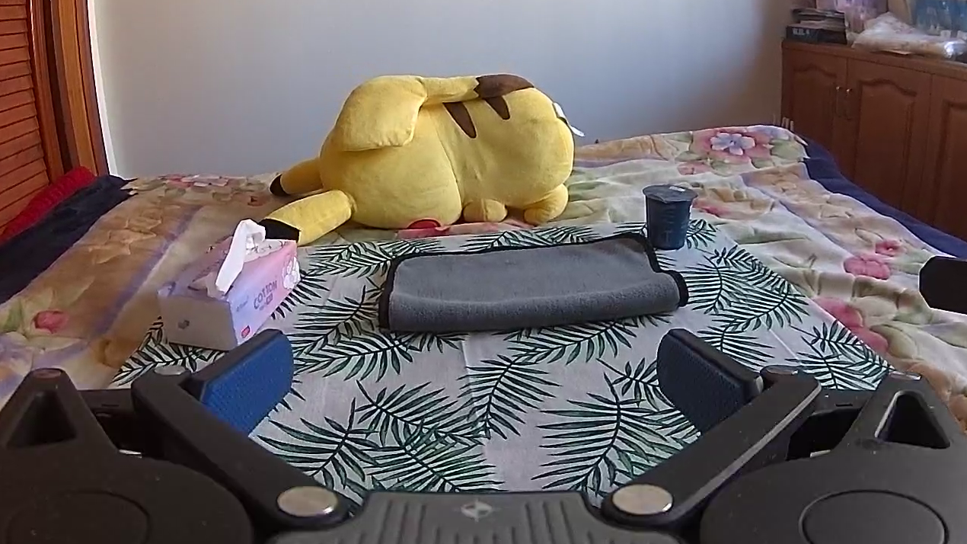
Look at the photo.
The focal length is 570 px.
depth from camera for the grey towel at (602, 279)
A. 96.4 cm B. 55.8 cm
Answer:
B. 55.8 cm
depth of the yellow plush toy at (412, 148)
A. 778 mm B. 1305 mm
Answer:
A. 778 mm
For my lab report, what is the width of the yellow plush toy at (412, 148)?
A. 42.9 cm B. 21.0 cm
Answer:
B. 21.0 cm
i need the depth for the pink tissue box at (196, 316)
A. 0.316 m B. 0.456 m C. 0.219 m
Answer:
B. 0.456 m
